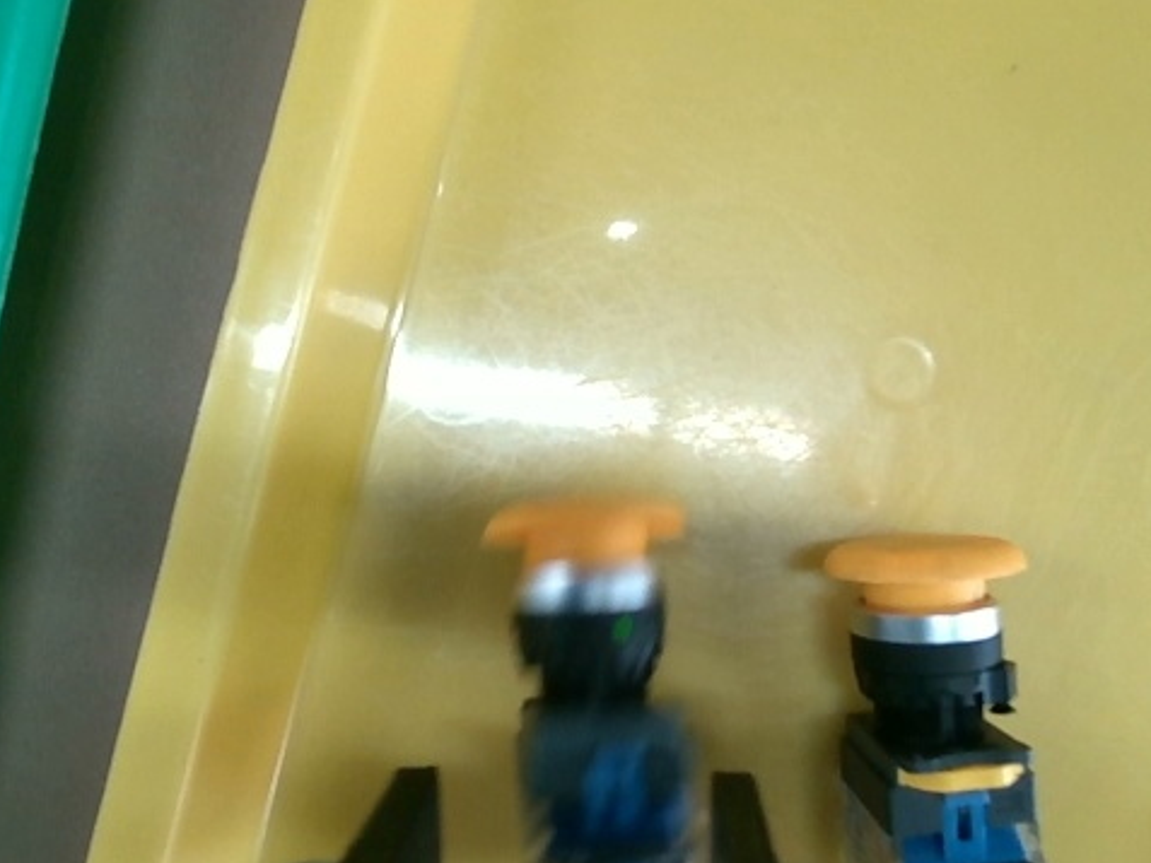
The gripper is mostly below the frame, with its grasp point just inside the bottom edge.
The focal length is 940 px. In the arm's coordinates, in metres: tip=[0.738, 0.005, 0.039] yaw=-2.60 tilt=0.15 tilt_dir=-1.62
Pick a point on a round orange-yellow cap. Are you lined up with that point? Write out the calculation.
Round orange-yellow cap: pixel (906, 572)
Spot straight below the gripper: (579, 825)
Error right in the image ≈ 0.065 m
Error up in the image ≈ 0.042 m
Image right, in the arm's axes = (cos(yaw), sin(yaw)) = (cos(-2.60), sin(-2.60)) = (-0.857, -0.516)
Image up, in the arm's axes = (-sin(yaw), cos(yaw)) = (0.516, -0.857)
Move = error right × image right + error up × image up = 0.065 × (-0.857, -0.516) + 0.042 × (0.516, -0.857) = (-0.034, -0.070) m
Goal = tip + move = (0.738, 0.005) + (-0.034, -0.070) = (0.704, -0.065) m
Distance to move = √((-0.034)² + (-0.070)²) = 0.078 m
Lined up (within 0.02 m)? 0.078 ≥ 0.02, so no
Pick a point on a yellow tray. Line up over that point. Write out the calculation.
Yellow tray: pixel (814, 227)
Spot straight below the gripper: (579, 825)
Error right in the image ≈ 0.053 m
Error up in the image ≈ 0.116 m
Image right, in the arm's axes = (cos(yaw), sin(yaw)) = (cos(-2.60), sin(-2.60)) = (-0.857, -0.516)
Image up, in the arm's axes = (-sin(yaw), cos(yaw)) = (0.516, -0.857)
Move = error right × image right + error up × image up = 0.053 × (-0.857, -0.516) + 0.116 × (0.516, -0.857) = (0.014, -0.127) m
Goal = tip + move = (0.738, 0.005) + (0.014, -0.127) = (0.752, -0.122) m
Distance to move = √(0.014² + (-0.127)²) = 0.128 m
Lined up before moving (within 0.02 m)? 0.128 ≥ 0.02, so no
